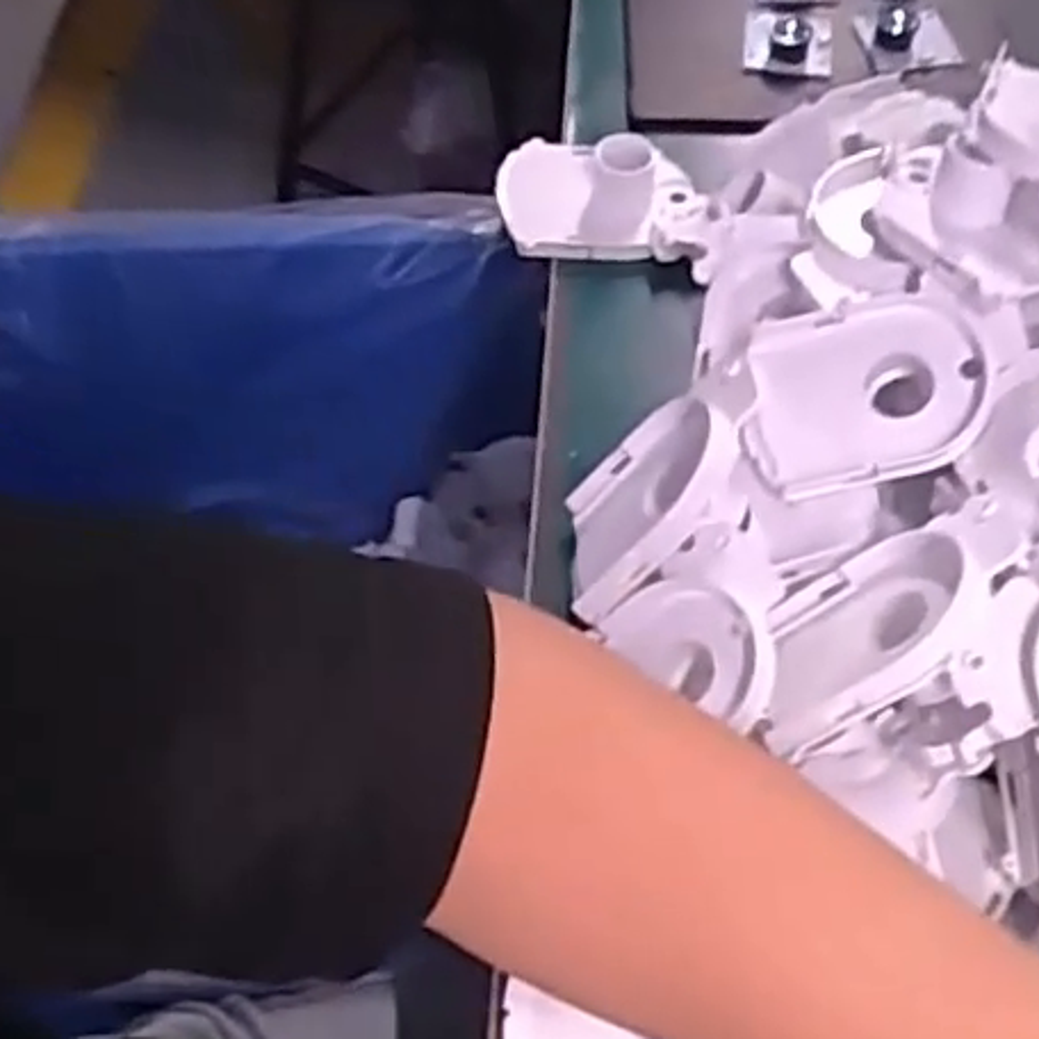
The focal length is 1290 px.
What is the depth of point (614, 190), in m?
0.57
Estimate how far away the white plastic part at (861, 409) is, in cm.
46.1
